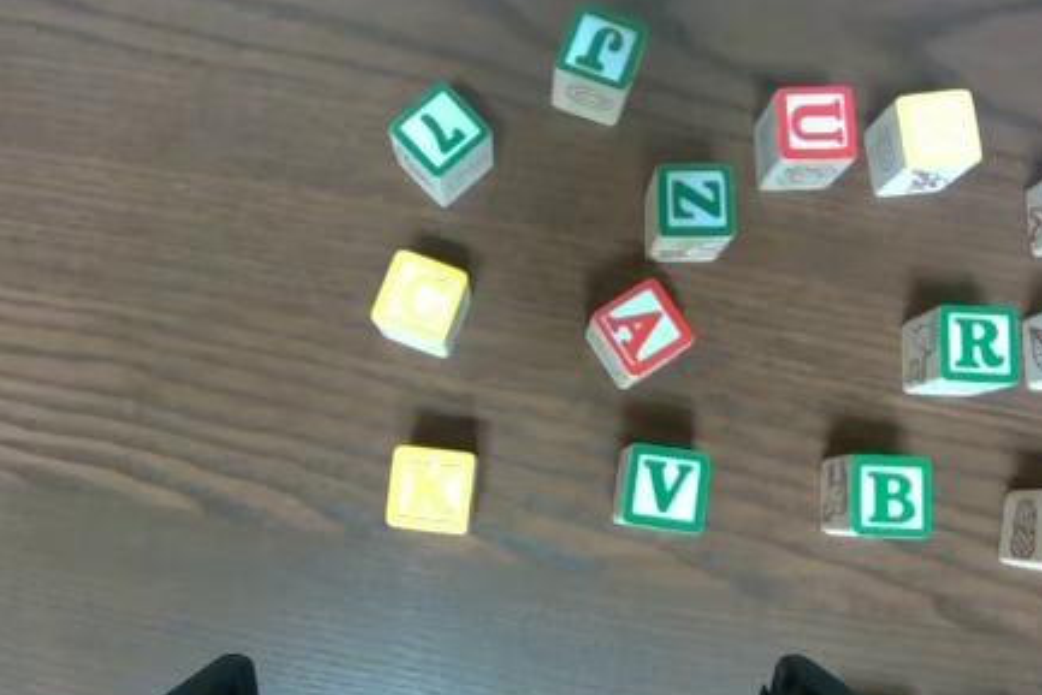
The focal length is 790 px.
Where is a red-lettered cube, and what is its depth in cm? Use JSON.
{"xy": [638, 333], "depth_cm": 29.5}
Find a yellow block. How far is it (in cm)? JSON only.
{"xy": [431, 472], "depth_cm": 29.0}
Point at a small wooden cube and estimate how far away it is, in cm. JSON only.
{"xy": [922, 135], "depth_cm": 30.2}
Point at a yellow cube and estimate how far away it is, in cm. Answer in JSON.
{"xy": [427, 292], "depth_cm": 29.8}
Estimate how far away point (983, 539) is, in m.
0.315
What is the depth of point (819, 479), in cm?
31.8
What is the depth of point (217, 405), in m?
0.324
